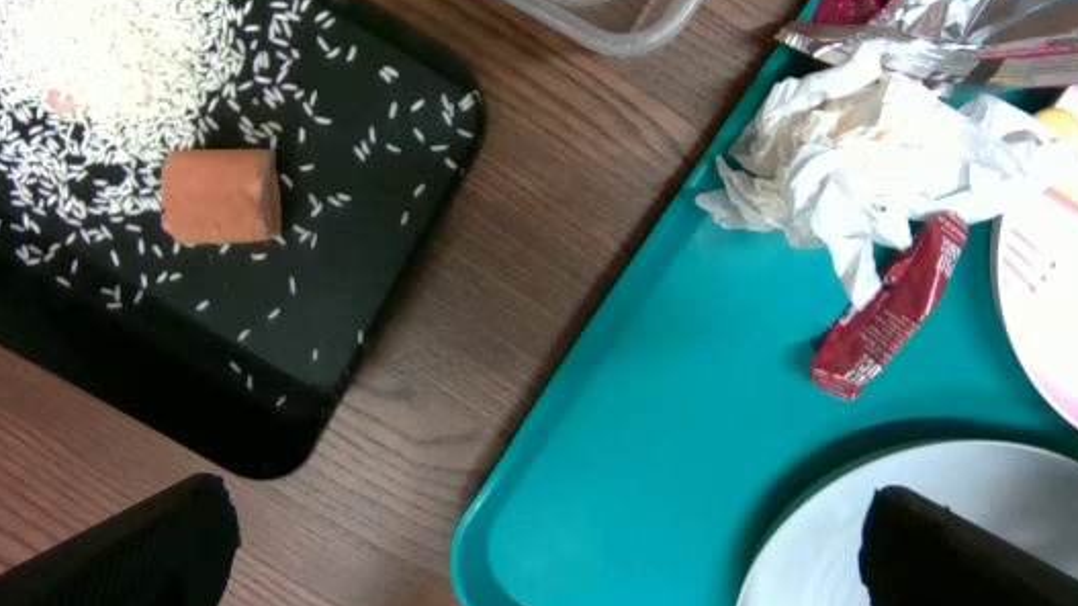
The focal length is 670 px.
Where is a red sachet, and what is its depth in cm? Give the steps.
Pixel: (872, 332)
Opposite edges: (820, 388), (966, 231)
Apparent span = sqrt((966 - 820)**2 + (388 - 231)**2) = 214 px
Actual span ~ 8.1 cm
Depth = focal length * actual span / apparent span = 670 * 8.1 / 214 = 25.4 cm
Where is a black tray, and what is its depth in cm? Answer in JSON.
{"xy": [236, 396], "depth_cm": 29.7}
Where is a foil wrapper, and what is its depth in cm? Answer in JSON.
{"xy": [1027, 9], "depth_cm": 21.9}
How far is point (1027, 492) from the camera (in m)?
0.285
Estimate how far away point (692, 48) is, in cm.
26.3
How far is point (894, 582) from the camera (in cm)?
8.8
